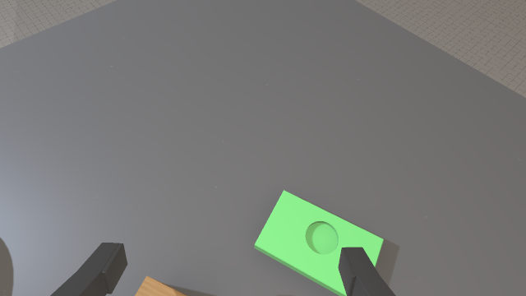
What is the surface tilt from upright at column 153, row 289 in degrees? 90
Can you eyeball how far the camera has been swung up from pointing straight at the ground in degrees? 31
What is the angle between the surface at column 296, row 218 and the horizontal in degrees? 0
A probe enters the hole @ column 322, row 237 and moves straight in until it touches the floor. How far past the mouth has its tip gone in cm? 0.4
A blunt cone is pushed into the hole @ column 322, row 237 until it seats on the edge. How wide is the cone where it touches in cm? 2.2
